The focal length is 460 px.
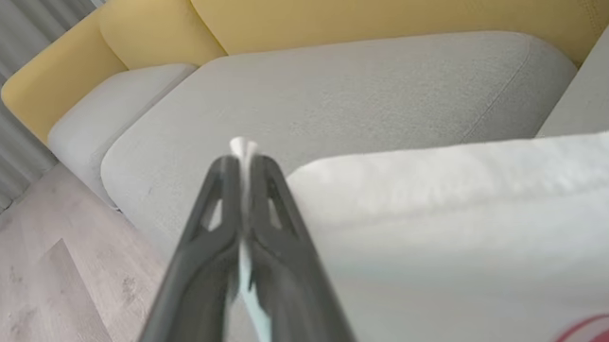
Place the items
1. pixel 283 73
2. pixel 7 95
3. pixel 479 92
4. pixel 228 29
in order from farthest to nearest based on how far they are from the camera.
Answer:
pixel 7 95
pixel 228 29
pixel 283 73
pixel 479 92

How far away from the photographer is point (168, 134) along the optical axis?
3.513ft

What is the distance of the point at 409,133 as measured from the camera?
1.978 ft

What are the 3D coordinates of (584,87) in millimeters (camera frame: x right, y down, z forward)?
(288, -88, 508)

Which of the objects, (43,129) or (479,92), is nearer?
(479,92)

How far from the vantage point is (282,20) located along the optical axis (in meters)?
1.151

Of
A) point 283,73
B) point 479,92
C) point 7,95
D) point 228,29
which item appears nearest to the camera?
point 479,92

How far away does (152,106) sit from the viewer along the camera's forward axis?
134.7 cm

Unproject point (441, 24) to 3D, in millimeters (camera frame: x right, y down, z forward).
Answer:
(238, -260, 831)

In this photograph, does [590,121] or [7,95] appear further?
[7,95]

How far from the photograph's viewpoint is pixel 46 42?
2.965 metres

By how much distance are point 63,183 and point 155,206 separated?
207.5cm

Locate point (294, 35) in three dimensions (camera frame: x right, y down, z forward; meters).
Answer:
(-0.026, -0.348, 1.167)

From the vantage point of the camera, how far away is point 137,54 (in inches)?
83.12

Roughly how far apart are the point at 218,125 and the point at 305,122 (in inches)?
10.45

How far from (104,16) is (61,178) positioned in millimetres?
1118

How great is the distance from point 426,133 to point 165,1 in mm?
1240

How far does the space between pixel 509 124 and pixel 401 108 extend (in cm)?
13.0

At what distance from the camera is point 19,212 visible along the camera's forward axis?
269.0cm

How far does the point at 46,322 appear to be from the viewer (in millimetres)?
1491

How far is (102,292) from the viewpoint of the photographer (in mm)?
1444

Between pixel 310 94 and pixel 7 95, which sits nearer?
pixel 310 94

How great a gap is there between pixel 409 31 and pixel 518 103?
34.7 cm
